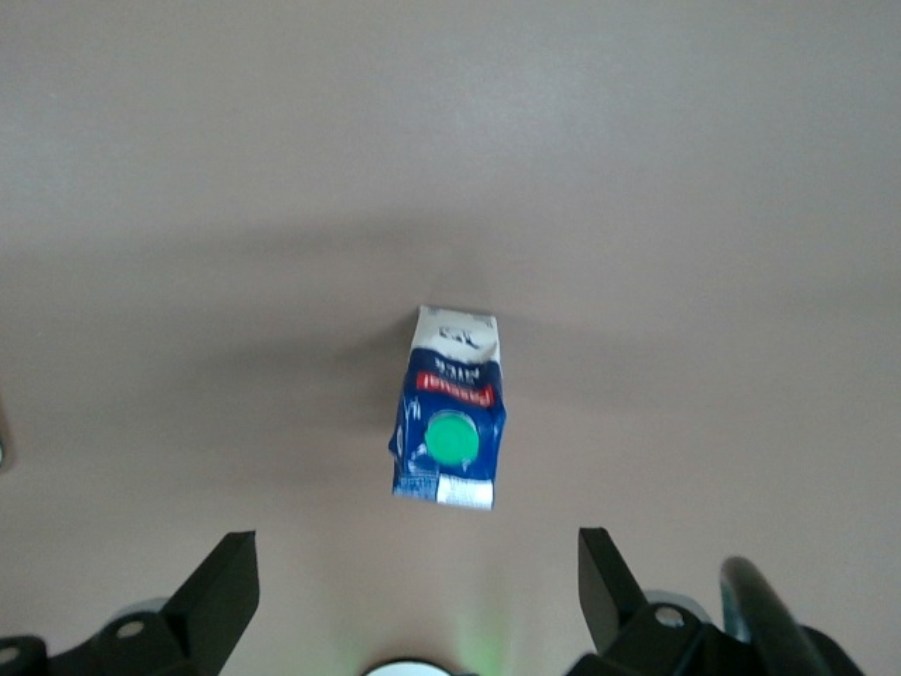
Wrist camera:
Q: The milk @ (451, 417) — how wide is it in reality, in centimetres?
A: 7.0 centimetres
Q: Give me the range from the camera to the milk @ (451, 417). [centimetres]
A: 35.1 centimetres
